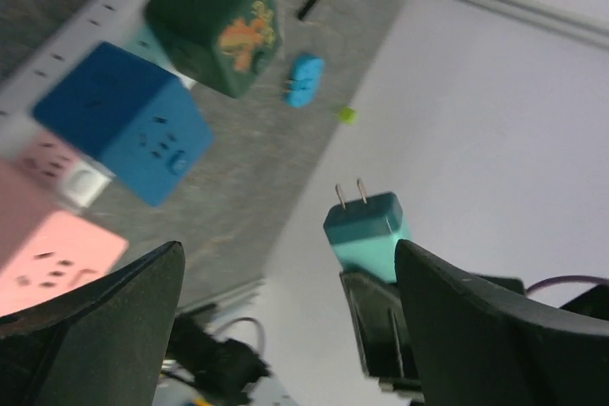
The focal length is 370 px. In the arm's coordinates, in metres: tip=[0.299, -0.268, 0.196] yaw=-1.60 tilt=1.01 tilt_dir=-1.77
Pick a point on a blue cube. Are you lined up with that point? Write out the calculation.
Blue cube: at (118, 109)
Going straight down, the gripper lands at: (119, 152)
Error right in the picture ≈ 0.015 m
Error up in the picture ≈ 0.009 m
Picture right, in the arm's axes = (cos(yaw), sin(yaw)) = (cos(-1.60), sin(-1.60)) = (-0.029, -1.000)
Picture up, in the arm's axes = (-sin(yaw), cos(yaw)) = (1.000, -0.029)
Move = error right × picture right + error up × picture up = 0.015 × (-0.029, -1.000) + 0.009 × (1.000, -0.029) = (0.009, -0.015) m
Target = tip + move = (0.299, -0.268) + (0.009, -0.015) = (0.308, -0.283) m
Length of the move = √(0.009² + (-0.015)²) = 0.017 m
Lined up (within 0.02 m)? 0.017 < 0.02, so yes
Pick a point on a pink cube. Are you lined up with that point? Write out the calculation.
Pink cube: at (16, 251)
Going straight down, the gripper lands at: (119, 152)
Error right in the picture ≈ -0.061 m
Error up in the picture ≈ -0.007 m
Picture right, in the arm's axes = (cos(yaw), sin(yaw)) = (cos(-1.60), sin(-1.60)) = (-0.029, -1.000)
Picture up, in the arm's axes = (-sin(yaw), cos(yaw)) = (1.000, -0.029)
Move = error right × picture right + error up × picture up = -0.061 × (-0.029, -1.000) + (-0.007) × (1.000, -0.029) = (-0.005, 0.061) m
Target = tip + move = (0.299, -0.268) + (-0.005, 0.061) = (0.294, -0.207) m
Length of the move = √((-0.005)² + 0.061²) = 0.061 m
Lined up (within 0.02 m)? 0.061 ≥ 0.02, so no
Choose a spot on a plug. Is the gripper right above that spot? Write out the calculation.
Plug: at (364, 222)
Going straight down, the gripper lands at: (119, 152)
Error right in the picture ≈ 0.046 m
Error up in the picture ≈ -0.031 m
Picture right, in the arm's axes = (cos(yaw), sin(yaw)) = (cos(-1.60), sin(-1.60)) = (-0.029, -1.000)
Picture up, in the arm's axes = (-sin(yaw), cos(yaw)) = (1.000, -0.029)
Move = error right × picture right + error up × picture up = 0.046 × (-0.029, -1.000) + (-0.031) × (1.000, -0.029) = (-0.032, -0.045) m
Target = tip + move = (0.299, -0.268) + (-0.032, -0.045) = (0.267, -0.313) m
Length of the move = √((-0.032)² + (-0.045)²) = 0.055 m
Lined up (within 0.02 m)? 0.055 ≥ 0.02, so no
